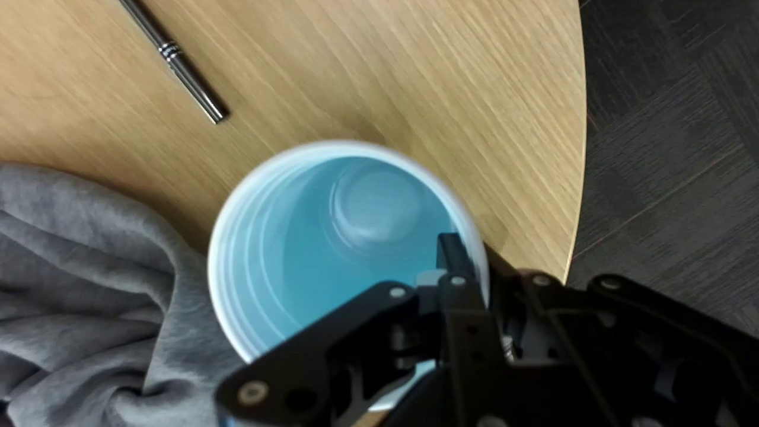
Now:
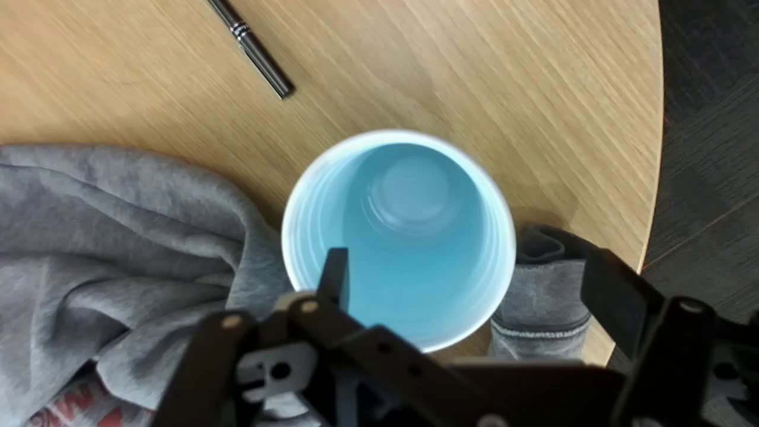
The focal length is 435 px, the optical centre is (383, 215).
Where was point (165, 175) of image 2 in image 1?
[85, 204]
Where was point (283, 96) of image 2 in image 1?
[217, 120]
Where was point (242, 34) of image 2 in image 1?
[171, 55]
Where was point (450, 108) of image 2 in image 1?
[389, 140]
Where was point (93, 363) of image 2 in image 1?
[4, 403]
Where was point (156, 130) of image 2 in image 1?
[74, 148]
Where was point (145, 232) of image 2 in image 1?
[62, 263]
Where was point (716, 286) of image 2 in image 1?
[630, 277]
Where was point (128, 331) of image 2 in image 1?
[42, 372]
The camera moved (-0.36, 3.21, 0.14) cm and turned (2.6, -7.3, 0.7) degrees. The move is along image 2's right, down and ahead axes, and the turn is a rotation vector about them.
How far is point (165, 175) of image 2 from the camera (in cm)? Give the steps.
In image 1: (85, 204)
Lens distortion: small
Without the rotation = (85, 204) rotated by (-2.6, 7.3, -0.7) degrees = (160, 227)
Disparity in y = 227 − 175 = 52 px
Pixels from centre = 227 − 215 = 12 px
Depth = (focal length × move down − pixels from centre × move ahead) ÷ disparity = (435 × 3.21 − 12 × 0.14) ÷ 52 = (1396.35 − 1.68) ÷ 52 = 1394.67 ÷ 52 = 26.8 cm
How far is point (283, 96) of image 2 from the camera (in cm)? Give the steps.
In image 1: (217, 120)
Lens distortion: small
Without the rotation = (217, 120) rotated by (-2.6, 7.3, -0.7) degrees = (278, 145)
Disparity in y = 145 − 96 = 49 px
Pixels from centre = 145 − 215 = -70 px
Depth = (focal length × move down − pixels from centre × move ahead) ÷ disparity = (435 × 3.21 − (-70) × 0.14) ÷ 49 = (1396.35 − (-9.8)) ÷ 49 = 1406.15 ÷ 49 = 28.7 cm
